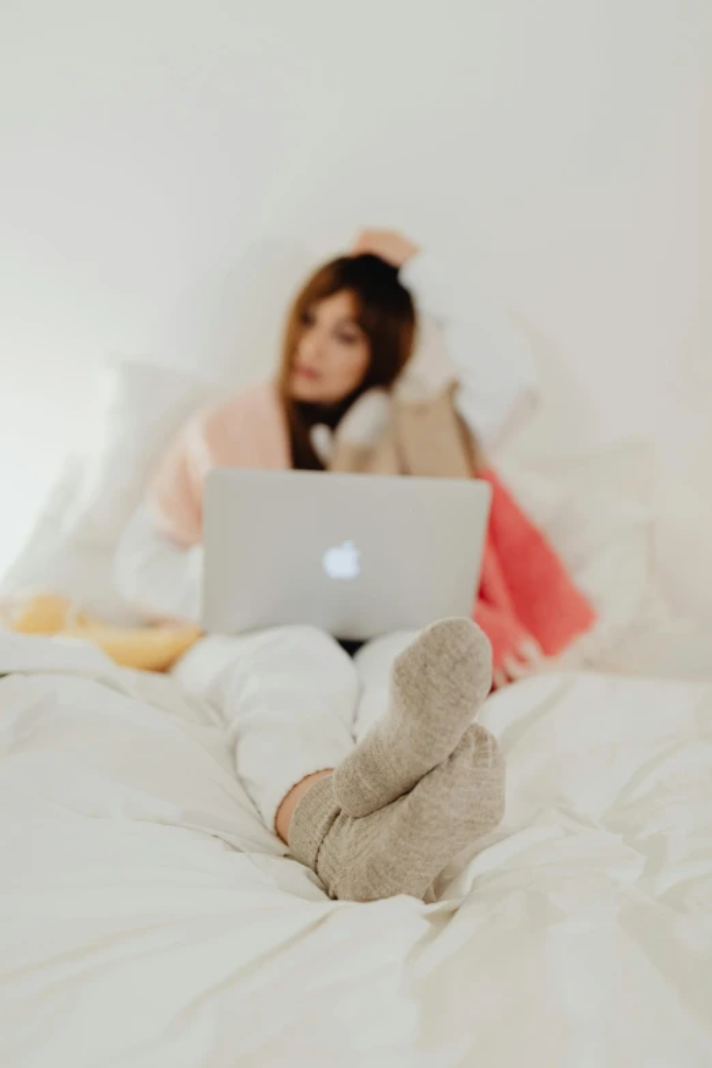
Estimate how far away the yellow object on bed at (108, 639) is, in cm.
149.6
